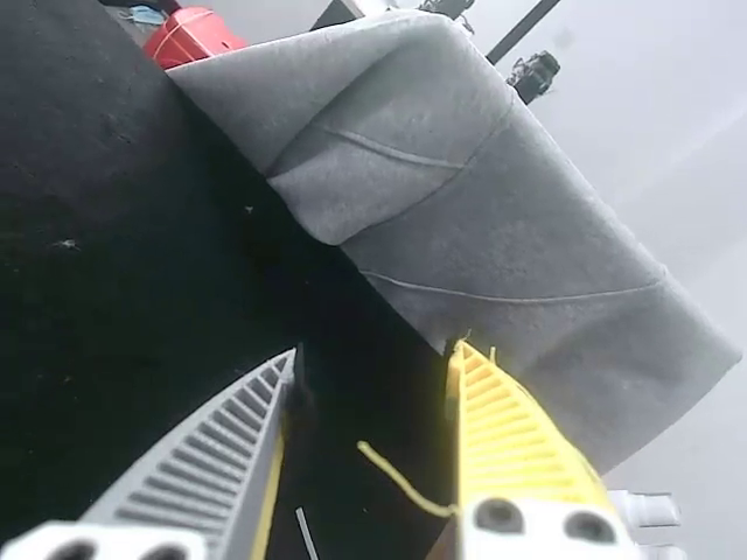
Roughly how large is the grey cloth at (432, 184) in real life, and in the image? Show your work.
Physical span ≈ 48.7 cm
Opposite edges: (300, 36), (654, 435)
Span in pixels = √((654 − 300)² + (435 − 36)²) = 533 px
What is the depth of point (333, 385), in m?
0.38
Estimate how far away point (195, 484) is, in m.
0.09
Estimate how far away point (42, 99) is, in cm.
35.5
